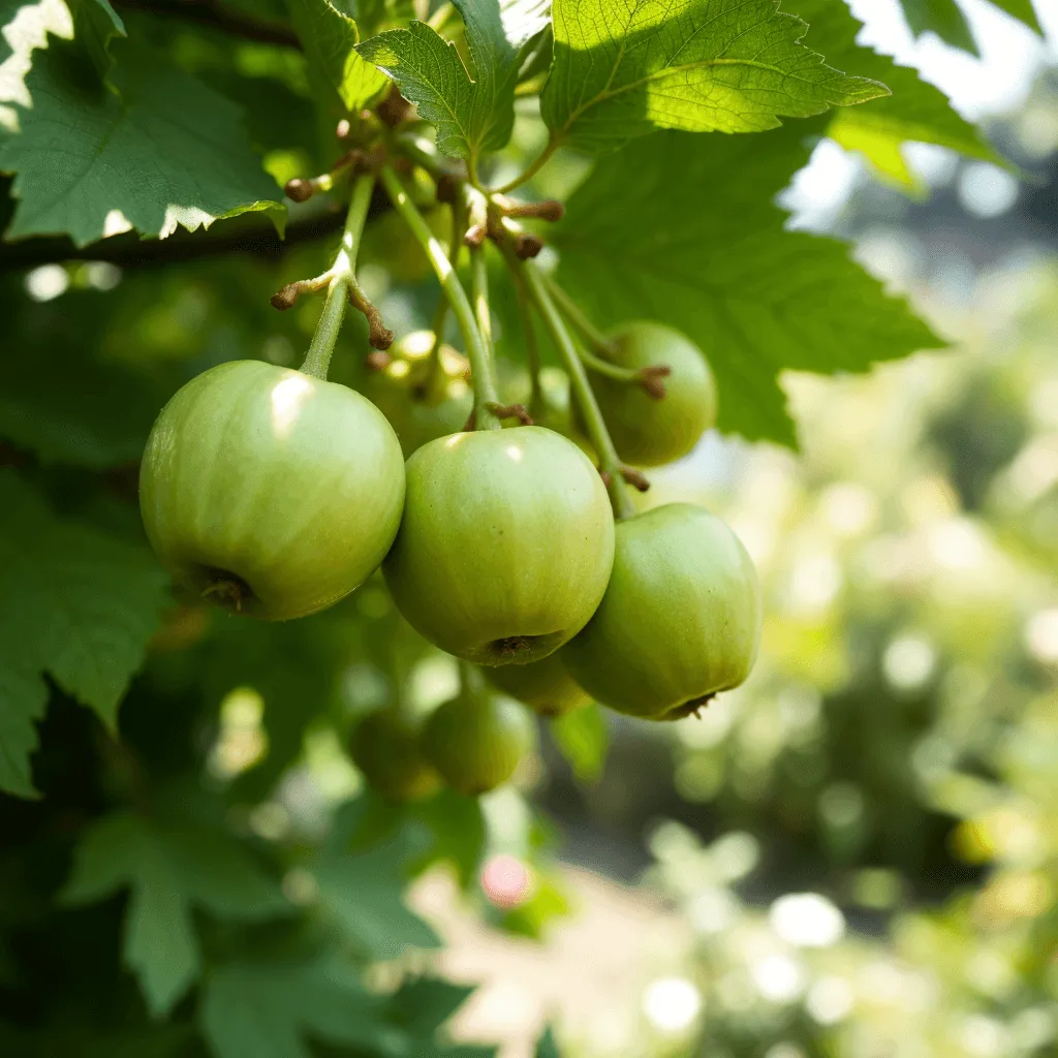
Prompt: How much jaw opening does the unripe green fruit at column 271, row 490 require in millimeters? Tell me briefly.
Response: It's about 23mm across.

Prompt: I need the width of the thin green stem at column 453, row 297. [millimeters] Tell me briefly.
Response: 2mm

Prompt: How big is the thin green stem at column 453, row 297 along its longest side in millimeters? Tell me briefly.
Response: Approximately 28mm.

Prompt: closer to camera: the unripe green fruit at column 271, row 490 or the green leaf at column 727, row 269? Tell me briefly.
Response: The unripe green fruit, it seems.

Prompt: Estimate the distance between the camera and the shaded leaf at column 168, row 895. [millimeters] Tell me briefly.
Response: Roughly 239mm from the viewpoint.

